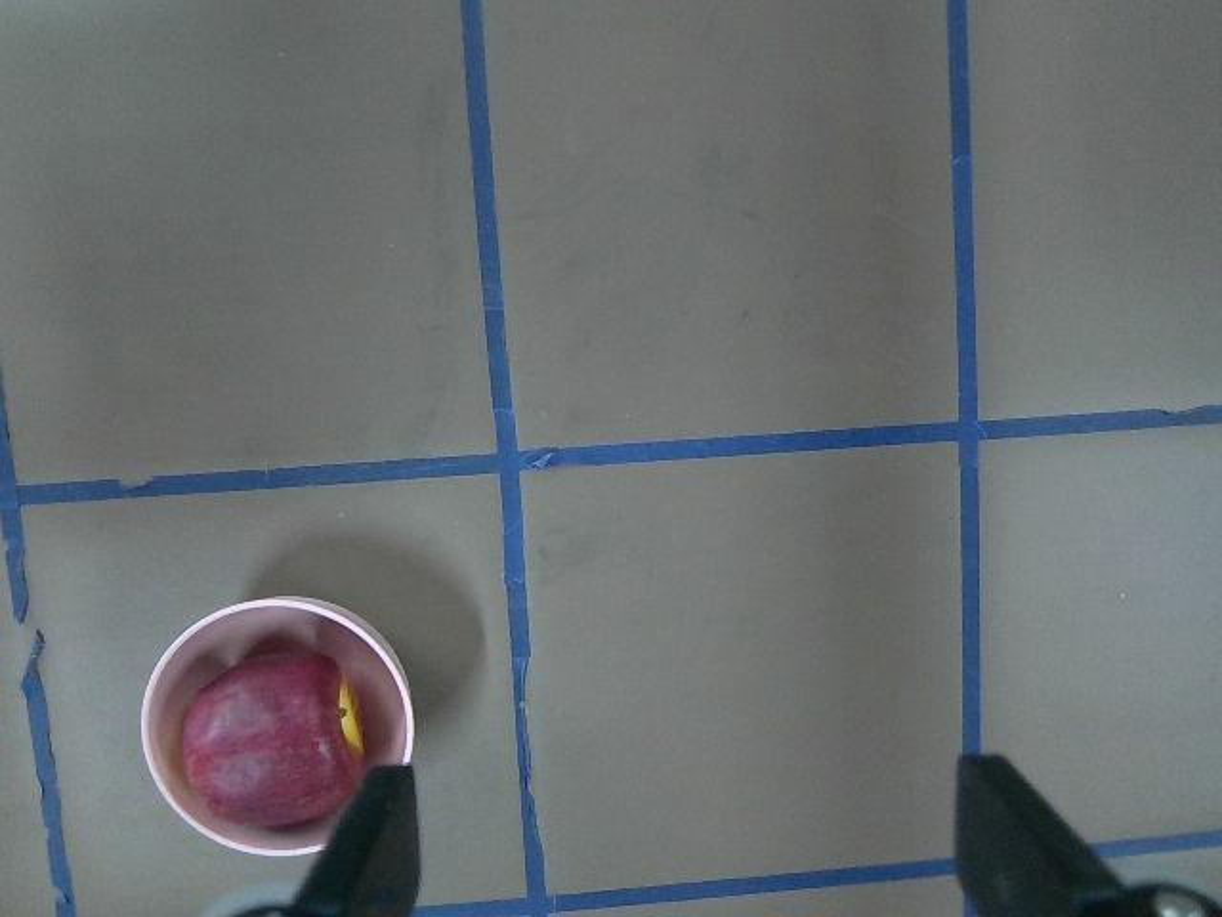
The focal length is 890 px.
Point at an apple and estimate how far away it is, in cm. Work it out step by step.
Pixel: (273, 753)
Opposite edges: (257, 656), (285, 823)
Size in pixels = sqrt((285 - 257)^2 + (823 - 656)^2) = 169 px
Physical size: about 7.4 cm
Distance from the camera = focal length * physical size / size in pixels = 890 * 7.4 / 169 = 39.0 cm
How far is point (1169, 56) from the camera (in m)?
0.437
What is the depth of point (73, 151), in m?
0.412
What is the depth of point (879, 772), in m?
0.472
